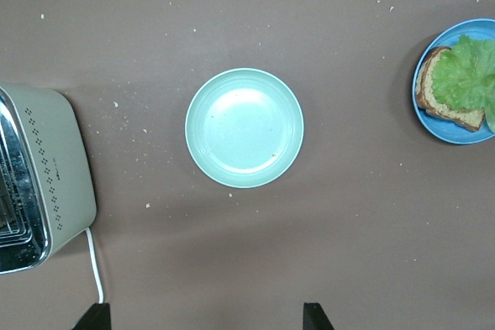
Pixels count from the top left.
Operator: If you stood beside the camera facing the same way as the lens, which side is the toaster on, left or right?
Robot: Left.
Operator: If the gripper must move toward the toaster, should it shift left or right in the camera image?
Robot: Left.
